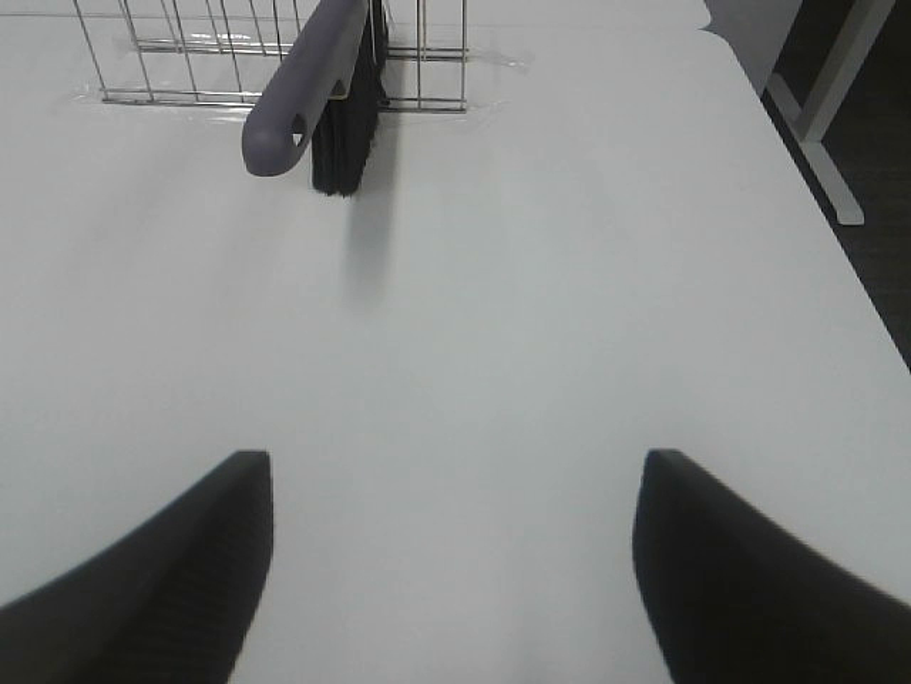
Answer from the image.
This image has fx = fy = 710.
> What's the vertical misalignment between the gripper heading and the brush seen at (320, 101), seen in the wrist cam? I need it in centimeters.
Estimate: 4.3 cm up.
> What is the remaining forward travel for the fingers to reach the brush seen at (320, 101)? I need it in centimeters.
30.9 cm more.
